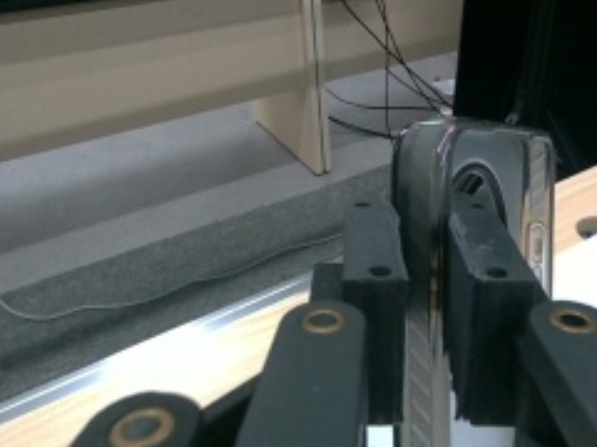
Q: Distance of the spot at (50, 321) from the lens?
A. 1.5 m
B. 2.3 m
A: A.
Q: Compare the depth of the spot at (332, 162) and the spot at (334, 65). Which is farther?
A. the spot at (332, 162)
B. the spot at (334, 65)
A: A.
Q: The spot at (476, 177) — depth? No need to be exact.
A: 0.1 m
